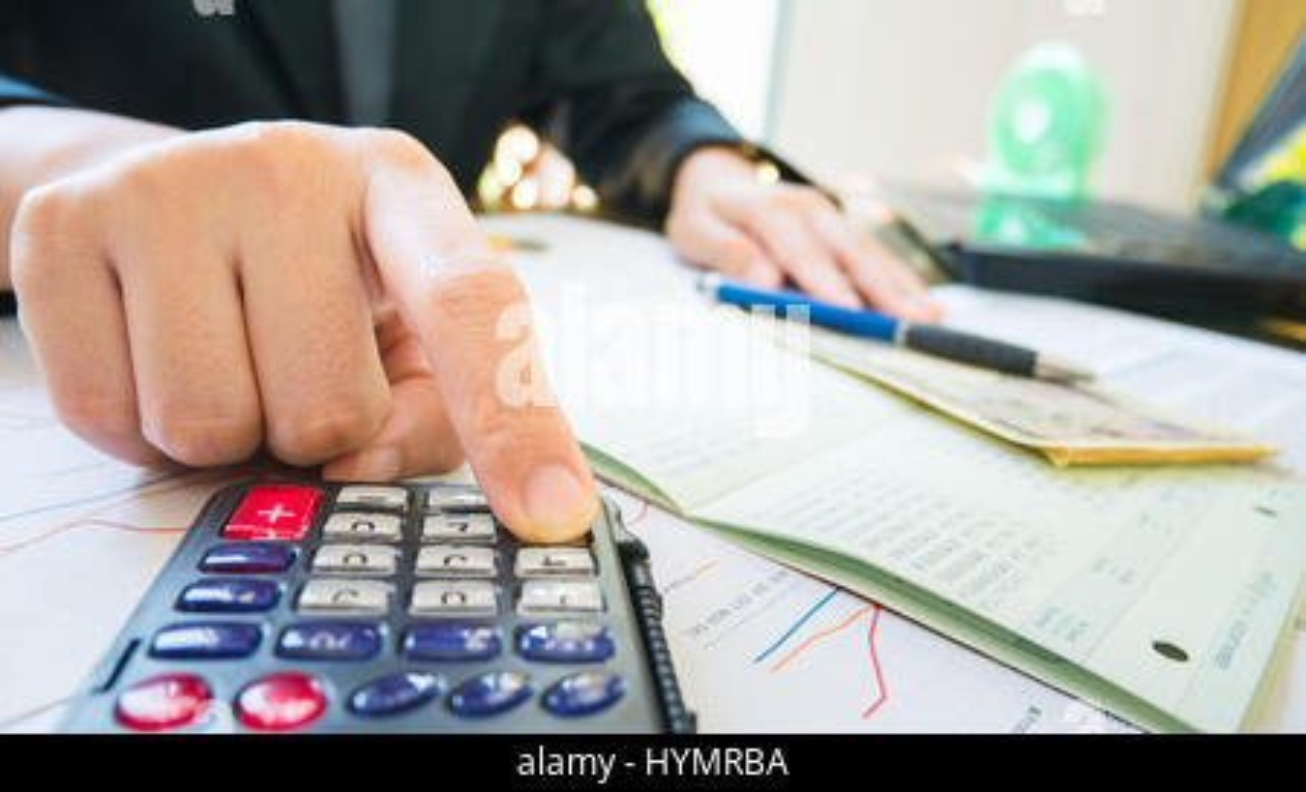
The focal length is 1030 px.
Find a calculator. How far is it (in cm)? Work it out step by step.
Pixel: (387, 622)
Opposite edges: (132, 622), (660, 628)
Size in the image = √((660 - 132)² + (628 - 622)²) = 528 px
Real size ≈ 8.1 cm
Depth = focal length × real size / size in the image = 1030 × 8.1 / 528 = 15.8 cm
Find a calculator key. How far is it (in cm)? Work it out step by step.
Pixel: (207, 639)
Opposite edges: (152, 642), (262, 636)
Size in the image = √((262 - 152)² + (642 - 636)²) = 110 px
Real size ≈ 1.6 cm
Depth = focal length × real size / size in the image = 1030 × 1.6 / 110 = 15.0 cm
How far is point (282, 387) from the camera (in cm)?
20.0
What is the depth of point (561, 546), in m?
0.181
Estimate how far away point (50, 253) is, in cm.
18.5
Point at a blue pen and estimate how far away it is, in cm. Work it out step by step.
Pixel: (901, 332)
Opposite edges: (700, 282), (1092, 378)
Size in the image = √((1092 - 700)² + (378 - 282)²) = 404 px
Real size ≈ 13.1 cm
Depth = focal length × real size / size in the image = 1030 × 13.1 / 404 = 33.4 cm
